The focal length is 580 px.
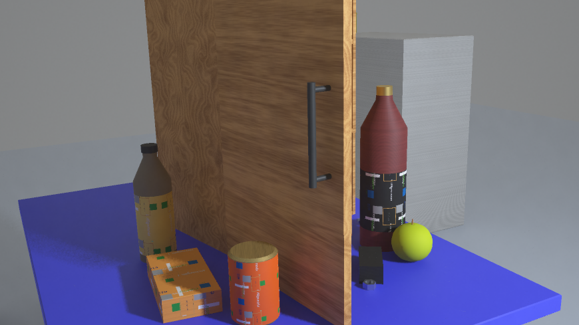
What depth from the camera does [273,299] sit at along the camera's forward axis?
853 mm

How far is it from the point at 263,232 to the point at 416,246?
276 millimetres

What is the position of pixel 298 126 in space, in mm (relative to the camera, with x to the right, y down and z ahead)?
(13, -52, 839)

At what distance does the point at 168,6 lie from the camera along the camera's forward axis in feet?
3.64

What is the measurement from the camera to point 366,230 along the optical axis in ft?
3.66

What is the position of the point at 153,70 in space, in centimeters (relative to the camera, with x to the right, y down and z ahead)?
(-28.1, -19.0, 119.9)

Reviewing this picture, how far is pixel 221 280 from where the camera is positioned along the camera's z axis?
1.01m

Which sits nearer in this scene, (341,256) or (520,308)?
(341,256)

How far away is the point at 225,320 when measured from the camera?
34.50 inches

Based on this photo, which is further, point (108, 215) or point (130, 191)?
point (130, 191)

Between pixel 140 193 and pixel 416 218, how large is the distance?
2.03m

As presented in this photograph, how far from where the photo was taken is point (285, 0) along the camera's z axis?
81.4 centimetres

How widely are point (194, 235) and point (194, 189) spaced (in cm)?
10.4

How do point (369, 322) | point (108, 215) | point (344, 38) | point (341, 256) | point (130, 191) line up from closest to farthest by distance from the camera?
point (344, 38) < point (341, 256) < point (369, 322) < point (108, 215) < point (130, 191)

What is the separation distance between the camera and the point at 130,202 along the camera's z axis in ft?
4.72

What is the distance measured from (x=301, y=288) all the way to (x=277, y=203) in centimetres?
13.7

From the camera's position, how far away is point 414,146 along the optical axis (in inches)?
108.28
